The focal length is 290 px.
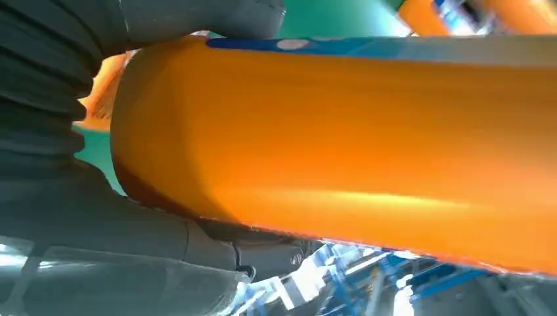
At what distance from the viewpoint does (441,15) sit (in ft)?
1.457

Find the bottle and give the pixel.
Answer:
[362, 144]

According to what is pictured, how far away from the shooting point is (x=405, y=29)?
0.582 metres

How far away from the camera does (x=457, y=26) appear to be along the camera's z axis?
438 millimetres
